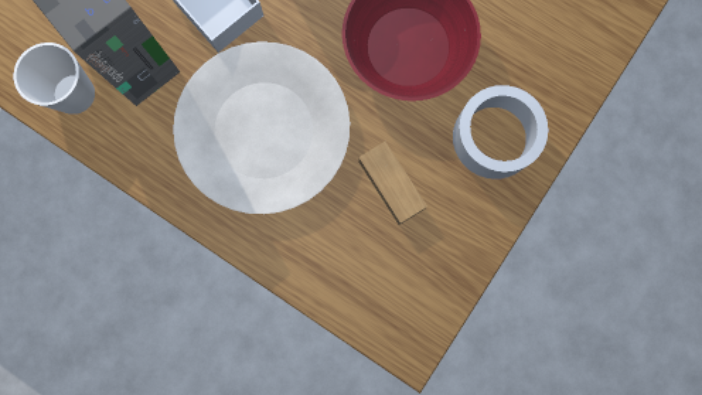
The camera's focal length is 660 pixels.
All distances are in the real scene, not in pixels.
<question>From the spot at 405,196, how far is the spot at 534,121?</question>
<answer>Roughly 17 centimeters.</answer>
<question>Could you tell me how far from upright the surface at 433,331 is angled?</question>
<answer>Roughly 90 deg.</answer>
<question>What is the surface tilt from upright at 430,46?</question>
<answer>Roughly 90 deg.</answer>
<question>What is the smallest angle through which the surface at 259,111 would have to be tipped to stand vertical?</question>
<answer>Roughly 90 deg.</answer>
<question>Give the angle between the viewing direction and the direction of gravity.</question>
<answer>Roughly 8 deg.</answer>
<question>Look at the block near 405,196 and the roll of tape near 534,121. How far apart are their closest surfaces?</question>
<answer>Roughly 7 centimeters.</answer>
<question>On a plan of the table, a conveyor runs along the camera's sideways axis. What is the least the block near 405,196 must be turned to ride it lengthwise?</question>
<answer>Roughly 58 deg.</answer>
